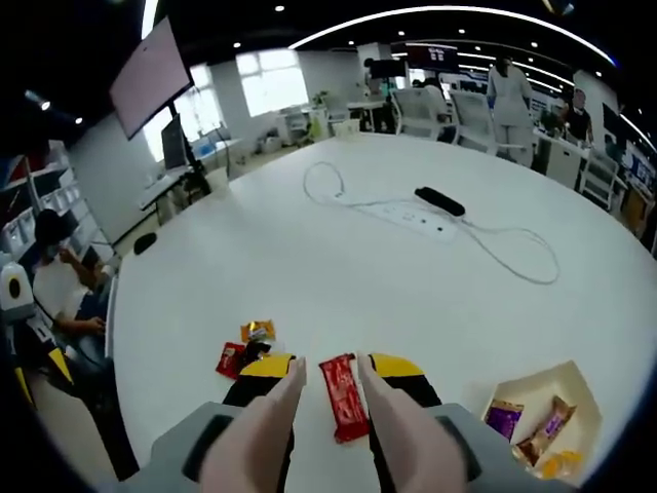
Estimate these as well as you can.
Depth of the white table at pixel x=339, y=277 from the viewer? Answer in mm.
289 millimeters

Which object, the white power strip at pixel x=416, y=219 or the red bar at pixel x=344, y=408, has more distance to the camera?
The white power strip

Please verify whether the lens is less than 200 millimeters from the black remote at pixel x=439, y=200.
No

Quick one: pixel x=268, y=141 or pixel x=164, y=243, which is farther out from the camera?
Pixel x=268, y=141

